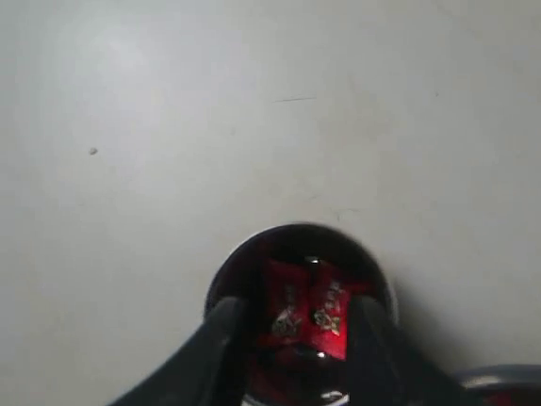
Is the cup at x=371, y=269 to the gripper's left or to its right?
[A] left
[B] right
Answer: B
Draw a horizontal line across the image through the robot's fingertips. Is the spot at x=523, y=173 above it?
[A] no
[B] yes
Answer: B
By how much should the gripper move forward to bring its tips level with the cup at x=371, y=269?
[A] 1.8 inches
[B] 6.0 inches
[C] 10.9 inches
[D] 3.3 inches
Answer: A
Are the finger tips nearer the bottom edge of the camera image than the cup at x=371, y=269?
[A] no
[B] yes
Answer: B
